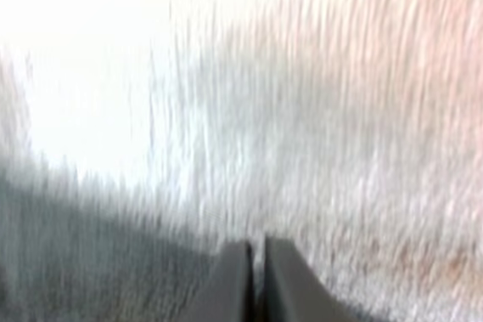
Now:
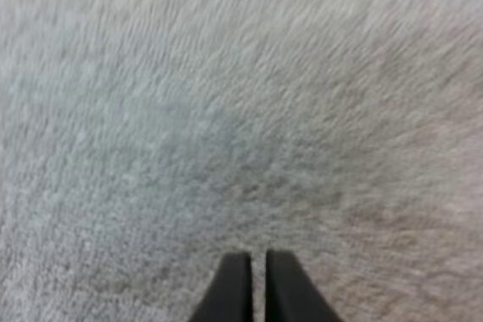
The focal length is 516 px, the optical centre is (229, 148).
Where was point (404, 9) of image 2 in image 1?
out of view
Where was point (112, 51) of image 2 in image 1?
out of view
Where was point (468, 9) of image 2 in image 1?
out of view
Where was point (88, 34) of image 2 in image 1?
out of view
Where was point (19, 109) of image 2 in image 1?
out of view
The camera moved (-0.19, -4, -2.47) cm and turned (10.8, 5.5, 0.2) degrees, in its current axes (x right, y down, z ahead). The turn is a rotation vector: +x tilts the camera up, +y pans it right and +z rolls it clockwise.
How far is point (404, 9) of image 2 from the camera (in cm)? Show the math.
Match in image 1: out of view, so can't triangulate
Estimated depth ≈ 17.6 cm
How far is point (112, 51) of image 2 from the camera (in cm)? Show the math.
Match in image 1: out of view, so can't triangulate
Estimated depth ≈ 19.0 cm
